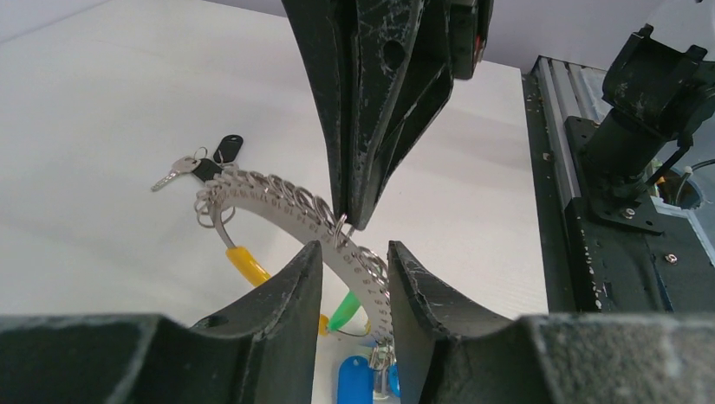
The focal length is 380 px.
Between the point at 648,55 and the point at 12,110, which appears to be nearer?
the point at 648,55

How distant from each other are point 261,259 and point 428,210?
0.162 m

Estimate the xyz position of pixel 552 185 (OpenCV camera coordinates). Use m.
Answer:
(0.224, -0.019, 0.426)

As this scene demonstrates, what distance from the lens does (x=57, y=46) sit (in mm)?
501

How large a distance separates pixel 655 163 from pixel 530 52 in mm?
319

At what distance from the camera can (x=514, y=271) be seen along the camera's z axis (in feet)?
1.047

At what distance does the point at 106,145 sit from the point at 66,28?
307mm

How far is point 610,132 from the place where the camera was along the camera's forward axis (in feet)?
1.279

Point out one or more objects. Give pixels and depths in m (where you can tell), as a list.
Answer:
- yellow key (248,266)
- green key (344,311)
- black key (228,150): 0.385 m

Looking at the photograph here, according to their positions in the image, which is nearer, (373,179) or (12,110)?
(373,179)

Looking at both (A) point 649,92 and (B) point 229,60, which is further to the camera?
(B) point 229,60

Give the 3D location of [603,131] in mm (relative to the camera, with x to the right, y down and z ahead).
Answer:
(265, -76, 398)

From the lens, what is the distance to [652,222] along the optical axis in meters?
0.368

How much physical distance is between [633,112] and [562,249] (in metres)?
0.151

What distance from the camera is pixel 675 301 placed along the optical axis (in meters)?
0.309

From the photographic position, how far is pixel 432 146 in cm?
43.5

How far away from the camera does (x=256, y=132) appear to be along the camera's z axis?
0.418 m

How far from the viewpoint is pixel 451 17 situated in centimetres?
13.4
